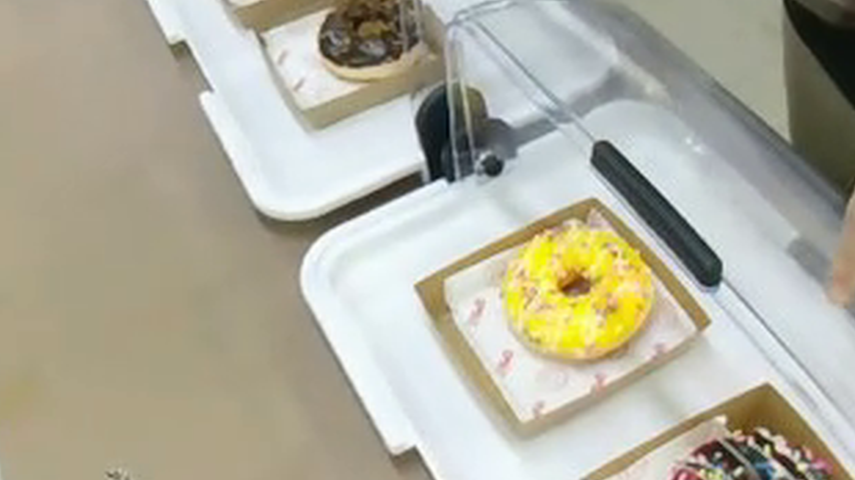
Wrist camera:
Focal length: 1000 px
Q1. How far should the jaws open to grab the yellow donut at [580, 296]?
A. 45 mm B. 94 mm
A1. B

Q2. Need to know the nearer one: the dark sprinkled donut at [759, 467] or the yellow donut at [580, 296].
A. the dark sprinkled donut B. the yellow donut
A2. A

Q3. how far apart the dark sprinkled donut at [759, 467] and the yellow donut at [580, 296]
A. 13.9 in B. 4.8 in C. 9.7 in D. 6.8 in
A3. D

